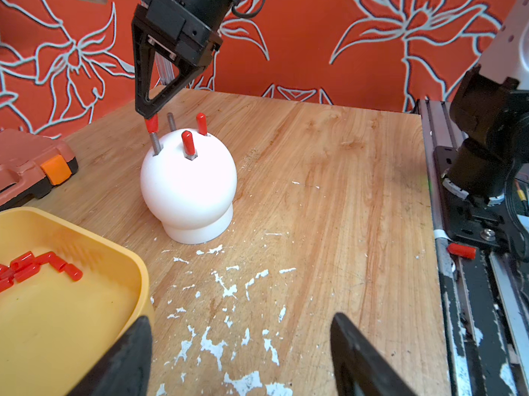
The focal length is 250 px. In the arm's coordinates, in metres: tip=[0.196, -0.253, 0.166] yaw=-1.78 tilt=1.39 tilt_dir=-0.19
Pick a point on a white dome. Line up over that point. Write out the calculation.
White dome: at (188, 188)
Spot straight below the gripper: below the image
Gap right in the image ≈ -0.058 m
Gap up in the image ≈ 0.162 m
Image right, in the arm's axes = (cos(yaw), sin(yaw)) = (cos(-1.78), sin(-1.78)) = (-0.208, -0.978)
Image up, in the arm's axes = (-sin(yaw), cos(yaw)) = (0.978, -0.208)
Move = gap right × image right + gap up × image up = -0.058 × (-0.208, -0.978) + 0.162 × (0.978, -0.208) = (0.170, 0.023) m
Target = tip + move = (0.196, -0.253) + (0.170, 0.023) = (0.366, -0.230) m
Distance to move = √(0.170² + 0.023²) = 0.172 m
Lined up before moving (within 0.02 m)? 0.172 ≥ 0.02, so no
